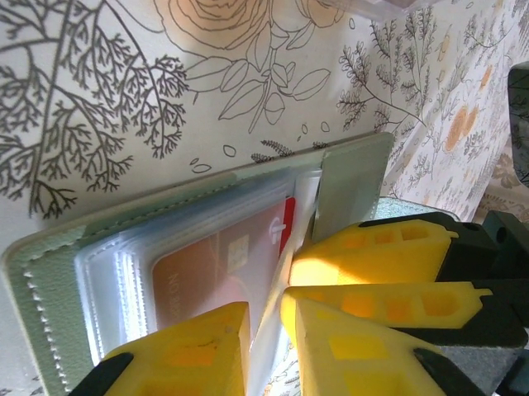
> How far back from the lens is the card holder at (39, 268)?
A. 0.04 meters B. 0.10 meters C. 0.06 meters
C.
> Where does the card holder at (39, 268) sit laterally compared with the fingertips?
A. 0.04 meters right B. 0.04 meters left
B.
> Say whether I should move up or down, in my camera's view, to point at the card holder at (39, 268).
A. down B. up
B.
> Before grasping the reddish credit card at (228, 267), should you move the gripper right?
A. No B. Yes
A.
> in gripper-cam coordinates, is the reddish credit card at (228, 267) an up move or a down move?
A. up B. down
A.
